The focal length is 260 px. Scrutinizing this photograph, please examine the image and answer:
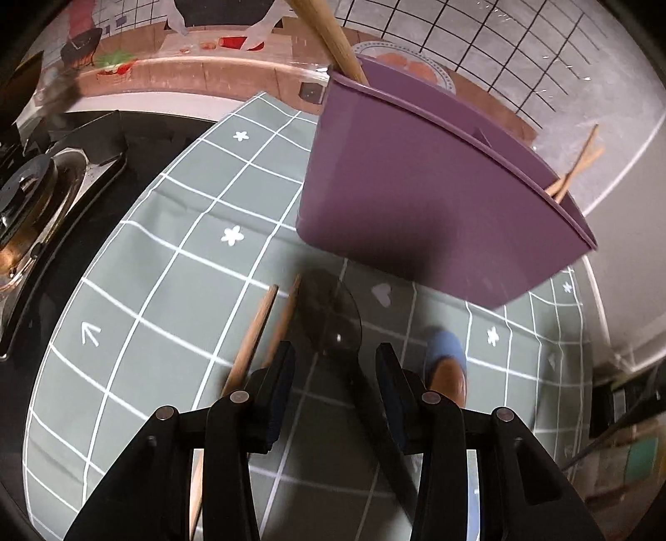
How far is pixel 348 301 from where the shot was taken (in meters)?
0.151

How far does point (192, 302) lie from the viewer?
0.125 m

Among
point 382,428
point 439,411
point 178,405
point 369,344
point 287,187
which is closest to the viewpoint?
point 439,411

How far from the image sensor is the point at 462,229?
0.121 metres

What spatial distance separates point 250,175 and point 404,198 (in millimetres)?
125

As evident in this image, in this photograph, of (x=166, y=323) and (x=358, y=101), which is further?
(x=166, y=323)

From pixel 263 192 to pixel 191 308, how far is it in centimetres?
9.9

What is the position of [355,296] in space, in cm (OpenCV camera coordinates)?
(1.3, 0.9, 15.3)

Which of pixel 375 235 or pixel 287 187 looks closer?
pixel 375 235

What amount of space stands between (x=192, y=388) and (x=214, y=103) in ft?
0.986

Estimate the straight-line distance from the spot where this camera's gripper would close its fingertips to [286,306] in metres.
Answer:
0.035

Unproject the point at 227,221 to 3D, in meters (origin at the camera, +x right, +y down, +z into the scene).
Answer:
(-0.069, -0.039, 0.154)

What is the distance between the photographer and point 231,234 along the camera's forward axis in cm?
15.0

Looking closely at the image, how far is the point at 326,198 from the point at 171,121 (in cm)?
21.8

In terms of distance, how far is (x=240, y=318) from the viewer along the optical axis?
129 mm

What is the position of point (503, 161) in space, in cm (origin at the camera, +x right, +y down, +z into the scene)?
(7.1, -5.0, 8.1)

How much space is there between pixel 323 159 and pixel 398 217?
1.88 inches

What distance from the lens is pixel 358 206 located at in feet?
0.414

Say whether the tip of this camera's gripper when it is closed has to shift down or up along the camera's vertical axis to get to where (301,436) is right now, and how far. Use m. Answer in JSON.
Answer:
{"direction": "down", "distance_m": 0.042}

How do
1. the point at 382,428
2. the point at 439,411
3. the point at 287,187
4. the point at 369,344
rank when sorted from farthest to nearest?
the point at 287,187, the point at 369,344, the point at 382,428, the point at 439,411

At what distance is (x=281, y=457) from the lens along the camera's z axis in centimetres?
10.1

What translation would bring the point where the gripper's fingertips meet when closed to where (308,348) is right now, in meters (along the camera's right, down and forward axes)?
(-0.013, 0.000, 0.002)

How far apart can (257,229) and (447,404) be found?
143 mm

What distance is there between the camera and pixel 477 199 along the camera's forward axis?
0.335 feet

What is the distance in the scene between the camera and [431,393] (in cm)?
7.8

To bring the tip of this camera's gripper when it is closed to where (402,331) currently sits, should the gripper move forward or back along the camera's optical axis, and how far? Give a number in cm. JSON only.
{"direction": "forward", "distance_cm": 2.1}

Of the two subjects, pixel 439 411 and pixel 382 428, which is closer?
pixel 439 411
